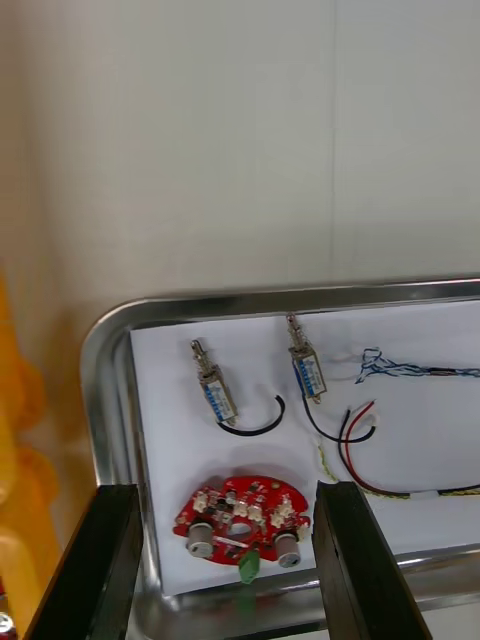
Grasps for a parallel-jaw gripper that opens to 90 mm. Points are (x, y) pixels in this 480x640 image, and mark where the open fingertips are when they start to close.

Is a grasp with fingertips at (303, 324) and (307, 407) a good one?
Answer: No

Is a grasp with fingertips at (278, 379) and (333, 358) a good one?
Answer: Yes

